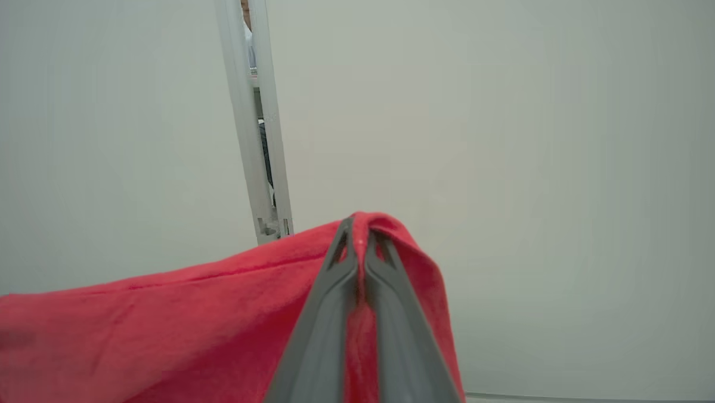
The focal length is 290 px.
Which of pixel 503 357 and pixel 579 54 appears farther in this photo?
pixel 503 357

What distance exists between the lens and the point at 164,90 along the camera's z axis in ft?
1.710

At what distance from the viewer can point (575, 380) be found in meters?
0.605

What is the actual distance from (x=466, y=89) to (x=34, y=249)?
1017 mm

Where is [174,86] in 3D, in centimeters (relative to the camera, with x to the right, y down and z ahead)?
(-32.8, -20.6, 51.7)

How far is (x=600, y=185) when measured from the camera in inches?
19.17

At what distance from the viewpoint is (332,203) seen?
1.800 ft

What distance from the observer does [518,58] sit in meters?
0.449

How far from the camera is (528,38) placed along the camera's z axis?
0.440 meters

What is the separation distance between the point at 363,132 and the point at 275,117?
6.19 inches

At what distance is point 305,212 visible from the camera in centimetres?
56.1

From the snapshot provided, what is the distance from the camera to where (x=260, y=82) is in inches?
19.71

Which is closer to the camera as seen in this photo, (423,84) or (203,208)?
(423,84)

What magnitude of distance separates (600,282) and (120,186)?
0.951m

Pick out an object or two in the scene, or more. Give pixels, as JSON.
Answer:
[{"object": "garment", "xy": [180, 323]}]

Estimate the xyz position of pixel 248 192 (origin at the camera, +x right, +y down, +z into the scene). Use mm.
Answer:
(-208, -17, 564)

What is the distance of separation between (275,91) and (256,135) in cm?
8.6

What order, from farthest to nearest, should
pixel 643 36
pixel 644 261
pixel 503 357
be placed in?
pixel 503 357 → pixel 644 261 → pixel 643 36
